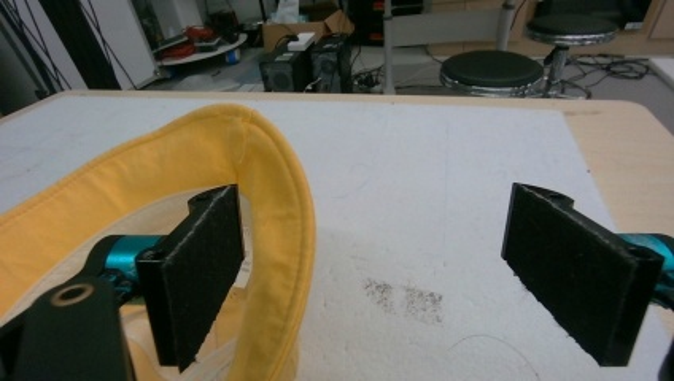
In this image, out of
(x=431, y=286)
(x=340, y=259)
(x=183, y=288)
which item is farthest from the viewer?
(x=340, y=259)

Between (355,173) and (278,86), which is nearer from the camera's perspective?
(355,173)

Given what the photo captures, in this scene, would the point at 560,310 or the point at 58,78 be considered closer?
the point at 560,310

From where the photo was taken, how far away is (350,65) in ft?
6.51

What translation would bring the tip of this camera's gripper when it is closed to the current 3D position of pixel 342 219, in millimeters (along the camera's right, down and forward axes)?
(-4, 19, 177)

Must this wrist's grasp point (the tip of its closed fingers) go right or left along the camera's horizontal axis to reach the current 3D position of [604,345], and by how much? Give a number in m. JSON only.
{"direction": "right", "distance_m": 0.044}

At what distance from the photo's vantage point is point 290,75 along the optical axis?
163.7 centimetres

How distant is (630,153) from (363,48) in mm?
2775

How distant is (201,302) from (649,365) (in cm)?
22.8

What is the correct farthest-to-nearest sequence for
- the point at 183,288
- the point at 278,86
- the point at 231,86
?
the point at 231,86, the point at 278,86, the point at 183,288

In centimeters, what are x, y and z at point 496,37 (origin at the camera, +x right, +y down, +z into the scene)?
(83.9, -80.2, 180.3)

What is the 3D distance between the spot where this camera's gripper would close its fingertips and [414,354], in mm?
124

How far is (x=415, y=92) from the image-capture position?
2066mm

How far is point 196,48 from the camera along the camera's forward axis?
276.8cm

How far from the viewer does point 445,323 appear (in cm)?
20.8

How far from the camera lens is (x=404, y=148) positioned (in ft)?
1.21

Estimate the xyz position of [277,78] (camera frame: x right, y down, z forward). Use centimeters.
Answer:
(-28.6, -53.5, 165.7)

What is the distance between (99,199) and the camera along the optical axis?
230 millimetres

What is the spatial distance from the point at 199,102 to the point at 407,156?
34.5 centimetres

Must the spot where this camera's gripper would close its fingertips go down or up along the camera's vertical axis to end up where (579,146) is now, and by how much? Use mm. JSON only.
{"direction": "up", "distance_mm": 49}

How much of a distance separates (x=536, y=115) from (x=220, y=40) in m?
2.99

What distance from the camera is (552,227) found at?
0.08 metres

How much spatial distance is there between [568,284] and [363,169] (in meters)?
0.27

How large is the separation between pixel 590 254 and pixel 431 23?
6.450 feet

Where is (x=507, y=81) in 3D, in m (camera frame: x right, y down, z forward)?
(0.518, -0.328, 1.043)

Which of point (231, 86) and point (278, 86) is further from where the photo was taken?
point (231, 86)

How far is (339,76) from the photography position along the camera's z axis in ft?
5.90
